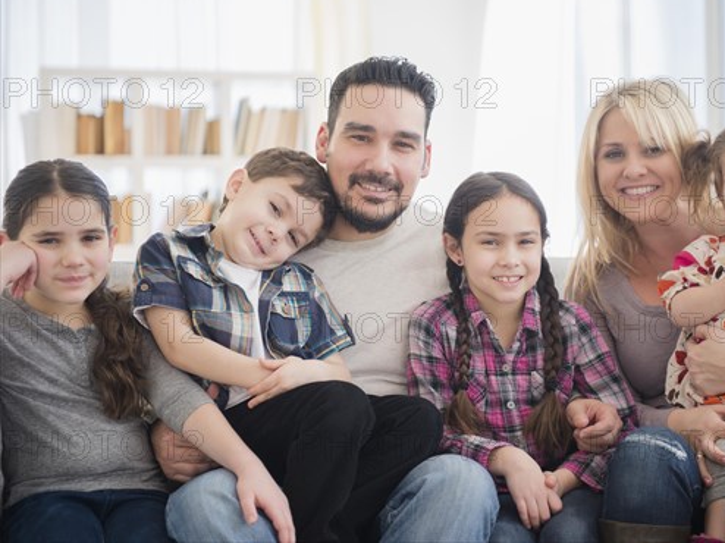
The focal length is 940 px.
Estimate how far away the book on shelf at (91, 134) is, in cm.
453.1
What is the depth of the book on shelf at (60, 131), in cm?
452.0
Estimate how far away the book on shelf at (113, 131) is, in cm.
452.0
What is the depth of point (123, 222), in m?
4.49
